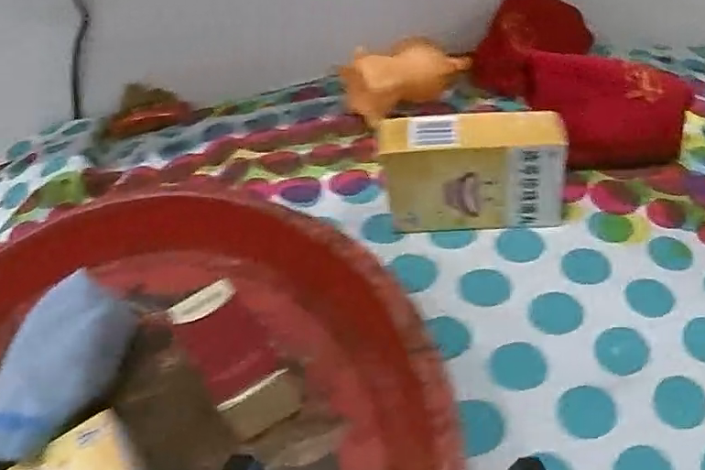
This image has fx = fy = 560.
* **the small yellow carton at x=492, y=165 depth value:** 25.0 cm
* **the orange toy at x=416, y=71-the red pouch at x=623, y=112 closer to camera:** the red pouch
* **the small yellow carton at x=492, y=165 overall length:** 8.5 cm
